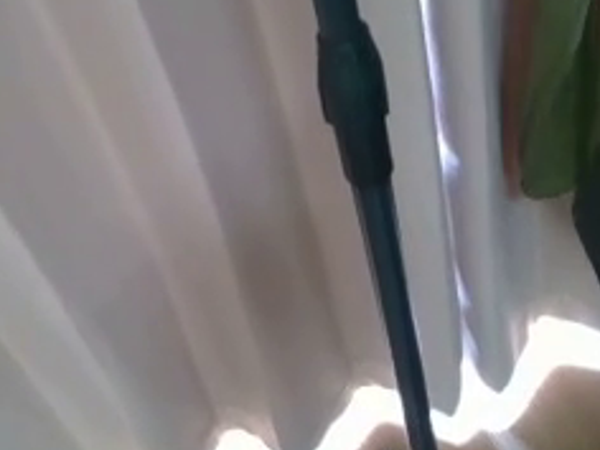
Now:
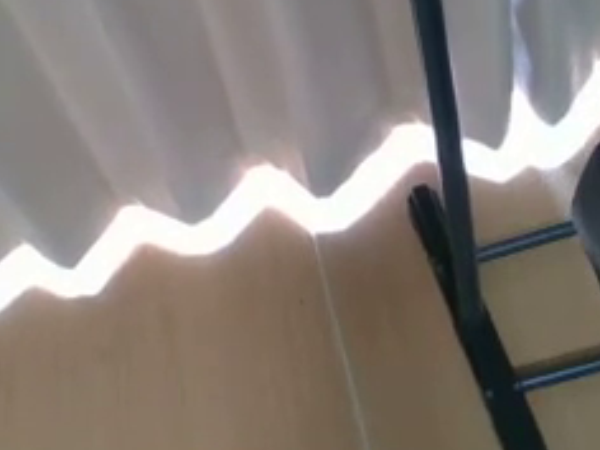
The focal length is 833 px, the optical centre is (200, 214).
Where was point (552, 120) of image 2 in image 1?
[498, 387]
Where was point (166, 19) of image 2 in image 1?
[153, 348]
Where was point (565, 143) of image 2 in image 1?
[510, 409]
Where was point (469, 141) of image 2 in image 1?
[425, 408]
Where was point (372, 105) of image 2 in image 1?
[335, 373]
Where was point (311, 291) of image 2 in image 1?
out of view
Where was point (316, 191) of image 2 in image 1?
out of view
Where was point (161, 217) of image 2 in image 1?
out of view
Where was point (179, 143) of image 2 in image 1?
[162, 438]
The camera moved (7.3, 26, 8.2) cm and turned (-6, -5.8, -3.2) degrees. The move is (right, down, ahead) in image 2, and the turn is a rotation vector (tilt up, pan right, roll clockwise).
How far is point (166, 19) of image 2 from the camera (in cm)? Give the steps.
Match in image 1: (153, 348)
Lens distortion: small
With the camera's turn undone = (153, 348) rotated by (6, 5.8, 3.2) degrees = (233, 259)
Shift in y = 259 - 19 = 240 px
Pixels from centre = 259 - 214 = 45 px
Depth = (focal length * move down - pixels from centre * move ahead) / shift = (833 * 26 - 45 * 8.2) / 240 = (21658 - 369) / 240 = 21289 / 240 = 88.7 cm
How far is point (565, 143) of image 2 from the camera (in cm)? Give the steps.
Match in image 1: (510, 409)
Lens distortion: small
With the camera's turn undone = (510, 409) rotated by (6, 5.8, 3.2) degrees = (593, 345)
Shift in y = 345 - 143 = 202 px
Pixels from centre = 345 - 214 = 131 px
Depth = (focal length * move down - pixels from centre * move ahead) / shift = (833 * 26 - 131 * 8.2) / 202 = (21658 - 1074.2) / 202 = 20583.8 / 202 = 101.9 cm
